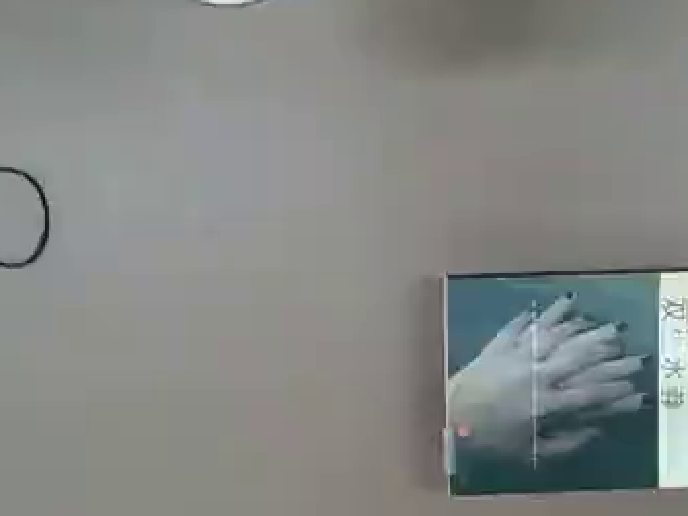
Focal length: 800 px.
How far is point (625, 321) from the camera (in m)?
0.591
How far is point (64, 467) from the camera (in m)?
0.633
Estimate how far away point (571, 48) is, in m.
0.587
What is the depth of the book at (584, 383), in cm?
60.0
